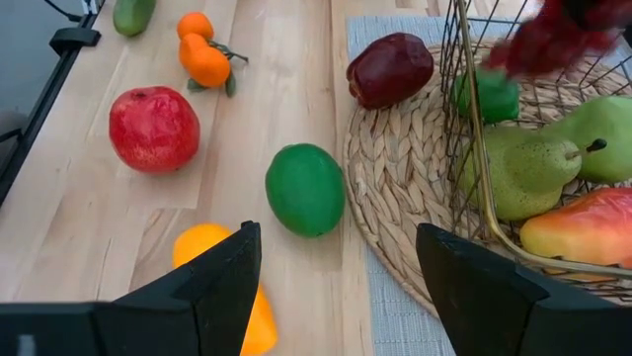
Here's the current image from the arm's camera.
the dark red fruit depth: 12 inches.
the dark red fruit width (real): 3 inches.
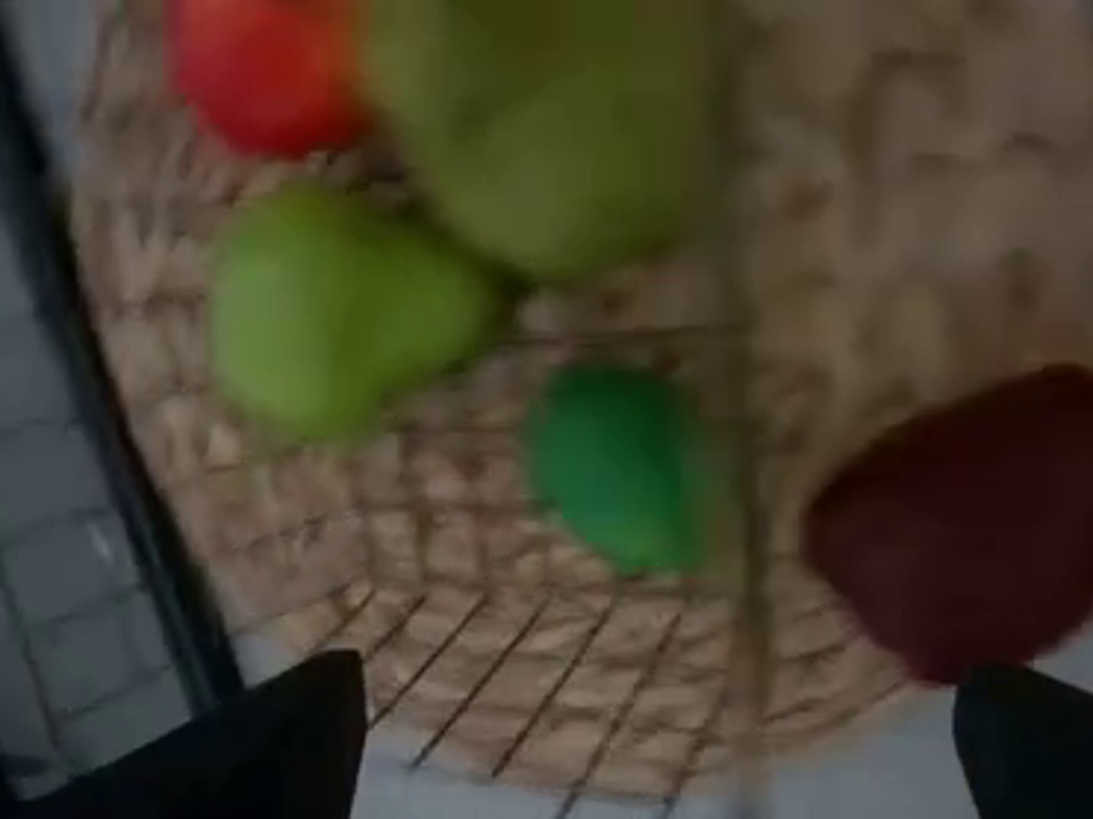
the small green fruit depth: 10 inches.
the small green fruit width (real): 2 inches.
